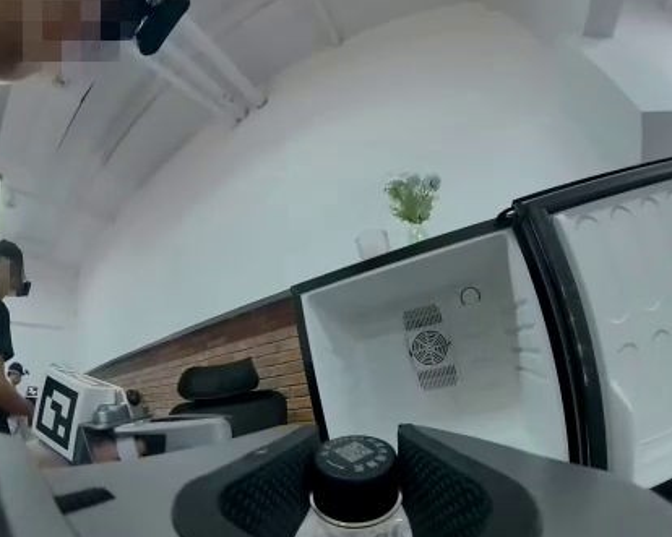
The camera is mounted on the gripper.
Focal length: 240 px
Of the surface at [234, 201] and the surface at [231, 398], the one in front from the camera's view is the surface at [231, 398].
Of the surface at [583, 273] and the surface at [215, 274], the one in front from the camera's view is the surface at [583, 273].
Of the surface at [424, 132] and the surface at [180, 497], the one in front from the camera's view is the surface at [180, 497].
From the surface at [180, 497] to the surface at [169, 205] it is 229.3 cm.
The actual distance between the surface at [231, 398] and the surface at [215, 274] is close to 71.0 cm.
